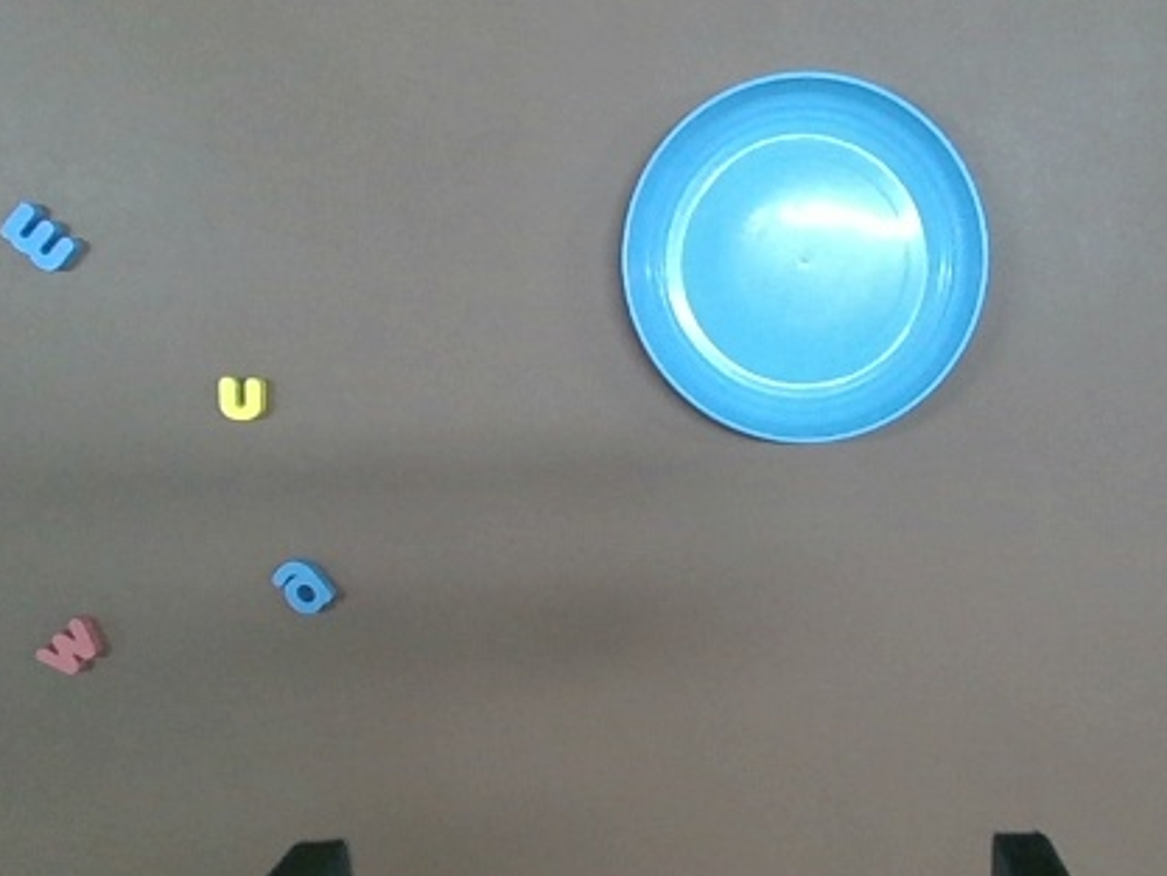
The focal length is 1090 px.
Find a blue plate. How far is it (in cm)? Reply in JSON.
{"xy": [807, 242], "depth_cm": 60.0}
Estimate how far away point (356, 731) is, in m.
0.648
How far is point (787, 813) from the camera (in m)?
0.657
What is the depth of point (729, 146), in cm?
59.0
